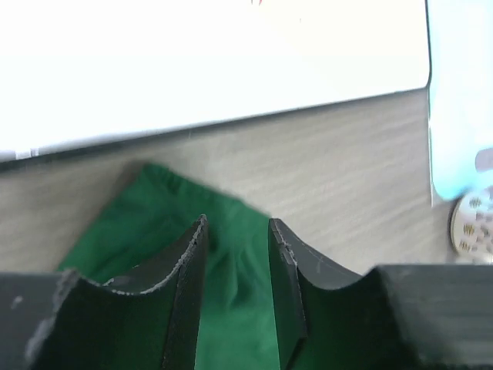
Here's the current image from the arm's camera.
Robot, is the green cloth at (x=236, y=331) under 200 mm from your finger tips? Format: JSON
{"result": true}
